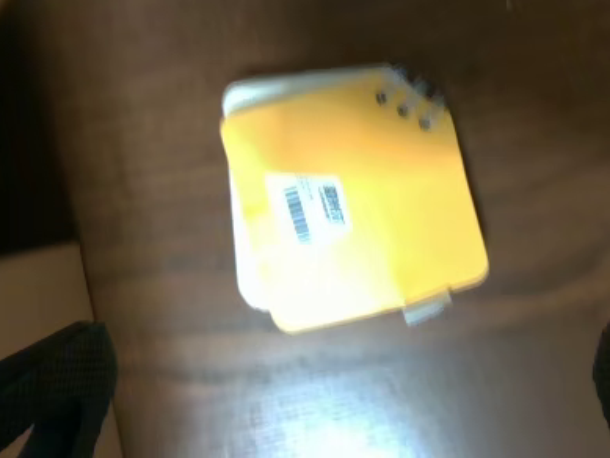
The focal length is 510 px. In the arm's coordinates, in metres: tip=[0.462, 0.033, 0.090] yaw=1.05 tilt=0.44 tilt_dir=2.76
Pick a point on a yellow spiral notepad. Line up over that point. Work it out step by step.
Yellow spiral notepad: pixel (358, 232)
Where the gripper would land: (368, 275)
Gap right in the picture ≈ -0.003 m
Gap up in the picture ≈ 0.014 m
Picture right, in the arm's axes = (cos(yaw), sin(yaw)) = (cos(1.05), sin(1.05)) = (0.498, 0.867)
Picture up, in the arm's axes = (-sin(yaw), cos(yaw)) = (-0.867, 0.498)
Move = gap right · picture right + gap up · picture up = -0.003 · (0.498, 0.867) + 0.014 · (-0.867, 0.498) = (-0.014, 0.004) m
Goal = tip + move = (0.462, 0.033) + (-0.014, 0.004) = (0.448, 0.037) m
Length of the move = √((-0.014)² + 0.004²) = 0.015 m
Lined up before moving (within 0.02 m)? 0.015 < 0.02, so yes
